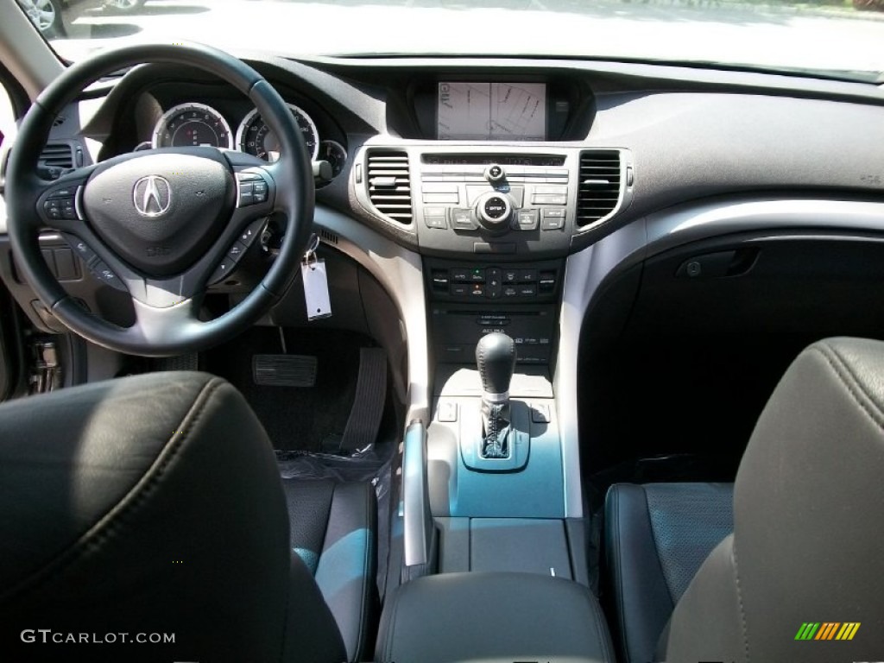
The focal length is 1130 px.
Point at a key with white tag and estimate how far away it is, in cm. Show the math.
Location: (315, 283)
Opposite edges: (310, 236), (319, 318)
Apparent span = √((319 − 310)² + (318 − 236)²) = 82 px
Actual span ≈ 12.1 cm
Depth = focal length × actual span ÷ apparent span = 1130 × 12.1 ÷ 82 = 166.7 cm
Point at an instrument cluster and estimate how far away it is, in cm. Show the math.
Location: (244, 137)
Opposite edges: (157, 123), (344, 149)
Apparent span = √((344 − 157)² + (149 − 123)²) = 189 px
Actual span ≈ 29.2 cm
Depth = focal length × actual span ÷ apparent span = 1130 × 29.2 ÷ 189 = 174.6 cm
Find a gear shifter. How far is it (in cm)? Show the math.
Location: (495, 392)
Opposite edges: (495, 331), (495, 457)
Apparent span = 457 − 331 = 126 px
Actual span ≈ 18.0 cm
Depth = focal length × actual span ÷ apparent span = 1130 × 18.0 ÷ 126 = 161.4 cm
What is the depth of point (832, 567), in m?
0.91
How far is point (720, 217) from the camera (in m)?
1.71
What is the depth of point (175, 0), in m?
2.06
